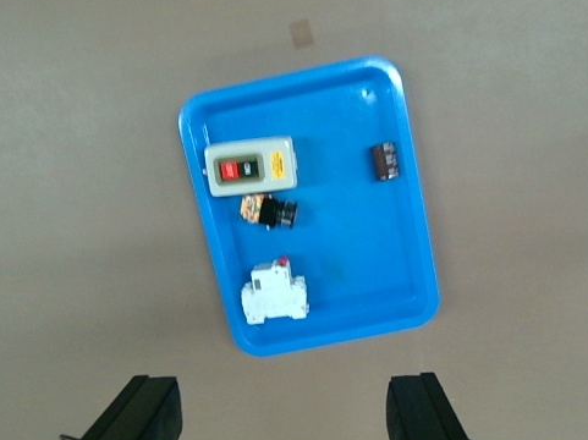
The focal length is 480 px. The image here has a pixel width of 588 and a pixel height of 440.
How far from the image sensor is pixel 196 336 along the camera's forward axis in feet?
2.090

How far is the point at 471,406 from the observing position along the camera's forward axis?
2.086ft

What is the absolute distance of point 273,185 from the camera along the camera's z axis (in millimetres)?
543

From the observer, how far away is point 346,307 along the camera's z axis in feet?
2.024

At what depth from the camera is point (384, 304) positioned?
0.611m

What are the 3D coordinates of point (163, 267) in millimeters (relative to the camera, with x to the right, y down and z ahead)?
(-169, 61, 622)

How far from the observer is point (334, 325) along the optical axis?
603 millimetres

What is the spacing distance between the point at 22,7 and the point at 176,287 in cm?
38.4

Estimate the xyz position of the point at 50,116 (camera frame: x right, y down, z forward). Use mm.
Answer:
(-300, -127, 595)

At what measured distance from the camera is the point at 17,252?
0.628 m

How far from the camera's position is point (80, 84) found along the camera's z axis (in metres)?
0.586

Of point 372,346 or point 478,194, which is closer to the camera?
point 478,194

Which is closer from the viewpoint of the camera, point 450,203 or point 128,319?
point 450,203

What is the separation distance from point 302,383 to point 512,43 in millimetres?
506

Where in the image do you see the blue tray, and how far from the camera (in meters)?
[408, 216], 0.577 meters

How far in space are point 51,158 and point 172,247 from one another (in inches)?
7.34

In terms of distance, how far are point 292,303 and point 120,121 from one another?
12.15 inches
